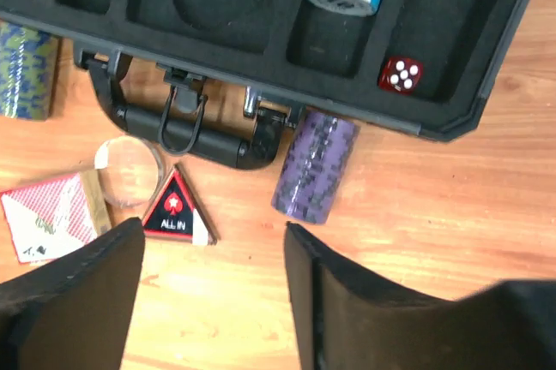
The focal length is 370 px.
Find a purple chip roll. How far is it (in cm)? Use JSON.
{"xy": [323, 144], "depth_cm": 22.4}
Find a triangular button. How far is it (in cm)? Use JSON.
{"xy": [173, 221], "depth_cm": 28.8}
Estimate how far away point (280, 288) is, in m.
0.283
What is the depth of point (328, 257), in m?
0.101
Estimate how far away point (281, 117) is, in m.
0.221
